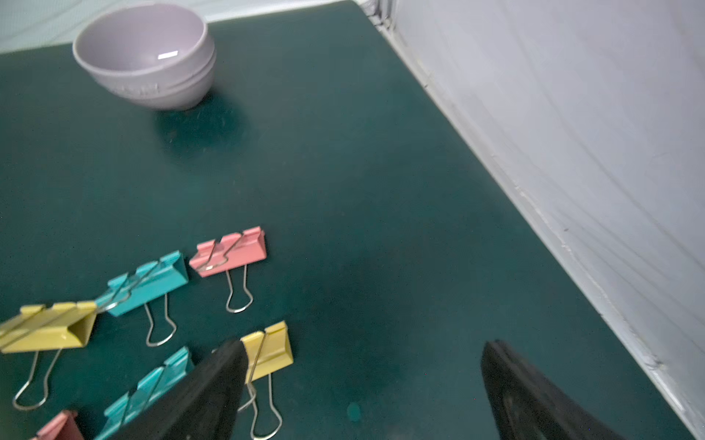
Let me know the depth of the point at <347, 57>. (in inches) 14.7 inches
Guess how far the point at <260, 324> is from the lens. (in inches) 7.8 inches
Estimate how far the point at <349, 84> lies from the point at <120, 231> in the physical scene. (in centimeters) 30.1 centimeters
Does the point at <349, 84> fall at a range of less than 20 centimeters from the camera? No
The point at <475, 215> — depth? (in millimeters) 261 millimeters
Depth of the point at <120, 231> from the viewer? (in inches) 8.8 inches
